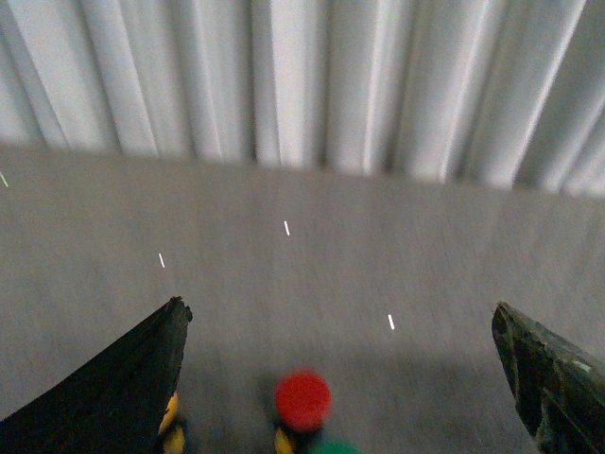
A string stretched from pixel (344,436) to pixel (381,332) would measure 130 mm.
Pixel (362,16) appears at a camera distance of 527 mm.
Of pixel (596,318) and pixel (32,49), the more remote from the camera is pixel (32,49).
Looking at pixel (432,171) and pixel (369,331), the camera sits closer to pixel (369,331).
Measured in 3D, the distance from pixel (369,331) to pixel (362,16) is 427 mm.
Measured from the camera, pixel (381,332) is 413 mm away.
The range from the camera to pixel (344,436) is 310 mm.
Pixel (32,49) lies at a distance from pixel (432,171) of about 681 mm.
